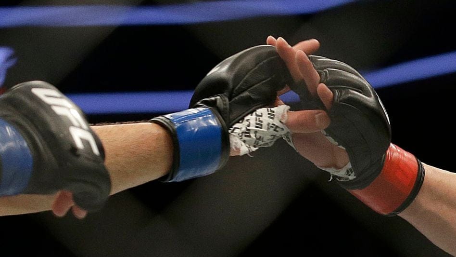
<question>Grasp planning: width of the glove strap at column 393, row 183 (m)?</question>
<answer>0.052 metres</answer>
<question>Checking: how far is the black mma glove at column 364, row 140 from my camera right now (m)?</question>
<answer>1.114 metres</answer>
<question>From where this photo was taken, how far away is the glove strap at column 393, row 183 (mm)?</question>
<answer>1220 millimetres</answer>
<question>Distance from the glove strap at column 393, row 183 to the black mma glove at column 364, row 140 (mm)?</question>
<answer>127 millimetres</answer>
